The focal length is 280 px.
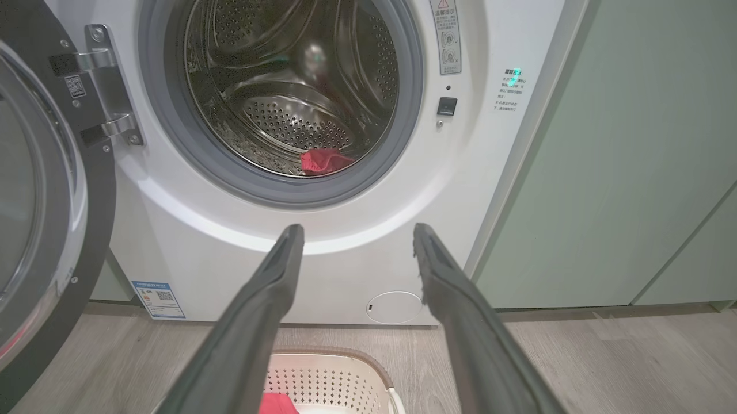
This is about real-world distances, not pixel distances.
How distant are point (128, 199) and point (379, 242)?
1.227ft

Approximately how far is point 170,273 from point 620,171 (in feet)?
2.463

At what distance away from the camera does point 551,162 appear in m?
0.397

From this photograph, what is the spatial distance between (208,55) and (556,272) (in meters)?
0.682

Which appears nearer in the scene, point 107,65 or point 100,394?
point 107,65

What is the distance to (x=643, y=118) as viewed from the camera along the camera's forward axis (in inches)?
14.45

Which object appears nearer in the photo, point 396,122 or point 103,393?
point 396,122

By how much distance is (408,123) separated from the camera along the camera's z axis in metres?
0.368

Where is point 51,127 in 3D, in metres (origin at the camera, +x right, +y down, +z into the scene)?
(-0.274, -0.061, 0.232)

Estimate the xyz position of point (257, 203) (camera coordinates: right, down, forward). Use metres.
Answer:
(-0.168, 0.010, 0.435)

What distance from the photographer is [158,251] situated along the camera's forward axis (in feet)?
1.497

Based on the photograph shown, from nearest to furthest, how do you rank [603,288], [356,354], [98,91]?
1. [98,91]
2. [356,354]
3. [603,288]

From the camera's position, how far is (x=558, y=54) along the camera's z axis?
1.056 feet

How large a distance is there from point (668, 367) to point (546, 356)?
291 mm

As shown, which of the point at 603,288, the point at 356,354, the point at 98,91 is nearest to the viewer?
the point at 98,91

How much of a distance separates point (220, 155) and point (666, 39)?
59.3 centimetres

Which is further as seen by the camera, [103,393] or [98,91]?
[103,393]

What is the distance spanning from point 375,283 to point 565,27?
0.458 m

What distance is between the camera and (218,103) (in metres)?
0.404

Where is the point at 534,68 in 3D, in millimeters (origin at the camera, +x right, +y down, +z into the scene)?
(191, -147, 318)

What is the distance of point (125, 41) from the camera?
0.297 metres

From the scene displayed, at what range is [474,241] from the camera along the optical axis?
1.620 feet

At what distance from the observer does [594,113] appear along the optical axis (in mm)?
359
